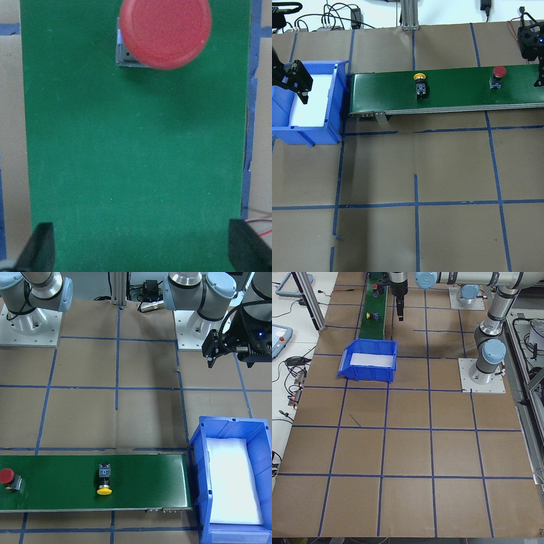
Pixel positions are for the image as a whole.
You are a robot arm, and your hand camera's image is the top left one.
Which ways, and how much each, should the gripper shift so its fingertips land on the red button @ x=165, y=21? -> right 0.010 m, then up 0.107 m, then back 0.017 m
